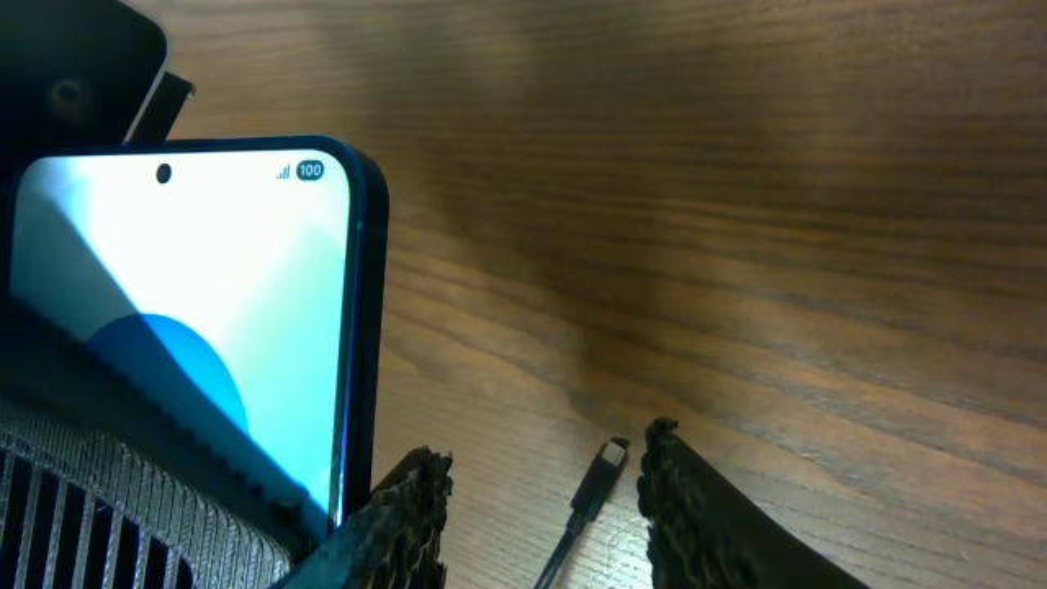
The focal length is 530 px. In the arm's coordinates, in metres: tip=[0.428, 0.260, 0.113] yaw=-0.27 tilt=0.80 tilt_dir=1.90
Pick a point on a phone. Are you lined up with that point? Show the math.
Phone: pixel (198, 246)
Going straight down, the gripper lands at: (680, 446)
Gap right in the image: about -0.035 m
Gap up in the image: about 0.038 m
Image right, in the arm's axes = (cos(yaw), sin(yaw)) = (cos(-0.27), sin(-0.27)) = (0.964, -0.267)
Image up, in the arm's axes = (-sin(yaw), cos(yaw)) = (0.267, 0.964)
Move = gap right * image right + gap up * image up = -0.035 * (0.964, -0.267) + 0.038 * (0.267, 0.964) = (-0.024, 0.046) m
New position = tip + move = (0.428, 0.260) + (-0.024, 0.046) = (0.404, 0.306) m
Length of the move = sqrt((-0.024)^2 + 0.046^2) = 0.052 m
Lined up (within 0.02 m)? 0.052 >= 0.02, so no
